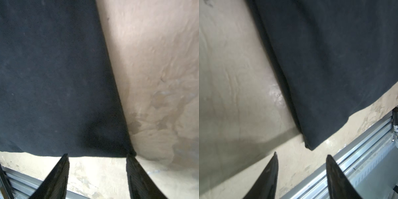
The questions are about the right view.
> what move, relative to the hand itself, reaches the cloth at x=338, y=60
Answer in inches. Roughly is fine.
Shift 1 in right, 3 in up and 2 in forward.
